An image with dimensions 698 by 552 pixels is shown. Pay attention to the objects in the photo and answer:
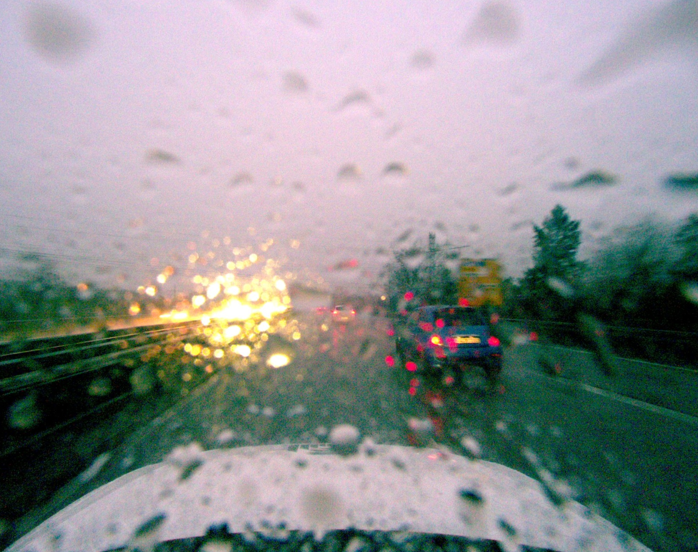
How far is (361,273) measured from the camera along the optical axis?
54926mm

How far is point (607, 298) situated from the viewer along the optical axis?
17327mm

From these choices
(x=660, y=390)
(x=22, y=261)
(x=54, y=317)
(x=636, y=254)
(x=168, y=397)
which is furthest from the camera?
(x=22, y=261)

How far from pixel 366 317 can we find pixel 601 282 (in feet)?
125

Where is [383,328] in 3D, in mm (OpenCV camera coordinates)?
(4666, 7418, 54357)

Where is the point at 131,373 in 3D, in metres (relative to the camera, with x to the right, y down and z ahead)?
(-3.55, 1.56, 5.69)

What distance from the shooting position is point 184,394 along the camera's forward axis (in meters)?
6.08

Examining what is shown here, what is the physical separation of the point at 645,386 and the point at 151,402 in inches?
334

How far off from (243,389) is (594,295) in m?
17.4

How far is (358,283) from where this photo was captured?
180ft

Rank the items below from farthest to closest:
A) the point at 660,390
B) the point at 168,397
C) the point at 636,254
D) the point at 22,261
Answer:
the point at 22,261, the point at 636,254, the point at 660,390, the point at 168,397

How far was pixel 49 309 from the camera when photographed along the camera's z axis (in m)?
28.0

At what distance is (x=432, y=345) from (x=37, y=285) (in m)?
33.2

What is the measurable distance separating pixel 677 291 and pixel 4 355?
20.0 m

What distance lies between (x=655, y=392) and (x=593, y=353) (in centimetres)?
526

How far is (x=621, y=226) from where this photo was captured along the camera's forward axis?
31.4 meters

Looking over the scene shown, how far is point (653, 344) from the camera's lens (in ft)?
45.4

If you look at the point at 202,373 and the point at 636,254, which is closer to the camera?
the point at 202,373

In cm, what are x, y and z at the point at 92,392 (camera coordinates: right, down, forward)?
(-372, 166, 501)

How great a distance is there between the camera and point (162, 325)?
10157 mm

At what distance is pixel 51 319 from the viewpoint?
76.9ft

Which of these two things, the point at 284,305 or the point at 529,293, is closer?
the point at 529,293

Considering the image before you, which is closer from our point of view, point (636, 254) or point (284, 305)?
point (636, 254)
